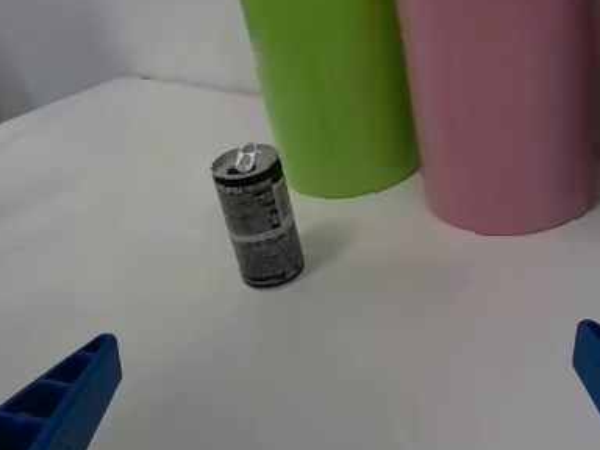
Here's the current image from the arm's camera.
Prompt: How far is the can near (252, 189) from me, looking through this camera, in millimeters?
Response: ~444mm

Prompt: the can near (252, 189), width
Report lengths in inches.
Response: ~1.9in

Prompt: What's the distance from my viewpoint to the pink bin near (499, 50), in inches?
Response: ~16.9in

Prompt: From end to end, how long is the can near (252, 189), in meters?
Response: ~0.112m

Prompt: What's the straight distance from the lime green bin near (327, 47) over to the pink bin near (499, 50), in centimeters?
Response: ~16.2cm

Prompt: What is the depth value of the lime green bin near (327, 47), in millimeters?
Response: ~532mm

